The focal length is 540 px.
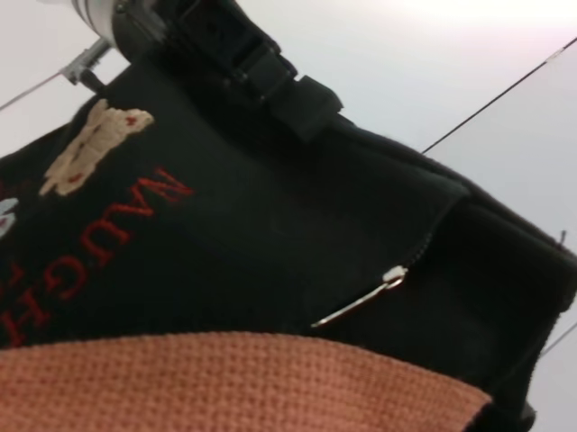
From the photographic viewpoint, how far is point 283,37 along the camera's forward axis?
742 mm

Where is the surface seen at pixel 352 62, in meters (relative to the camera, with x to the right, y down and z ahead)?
(0.081, -0.218, 0.770)

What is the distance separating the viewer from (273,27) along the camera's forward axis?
28.95 inches

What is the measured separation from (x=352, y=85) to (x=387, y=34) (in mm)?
86

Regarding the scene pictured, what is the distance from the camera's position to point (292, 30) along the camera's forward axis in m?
0.744

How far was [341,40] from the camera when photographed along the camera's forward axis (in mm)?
764

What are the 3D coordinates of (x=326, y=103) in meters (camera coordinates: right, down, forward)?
(0.009, -0.031, 0.148)

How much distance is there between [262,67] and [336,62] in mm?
643

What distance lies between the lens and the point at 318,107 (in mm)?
147

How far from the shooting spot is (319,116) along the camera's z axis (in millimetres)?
145

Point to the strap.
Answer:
(226, 382)

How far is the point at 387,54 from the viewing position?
77.3 cm

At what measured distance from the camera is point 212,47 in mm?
156
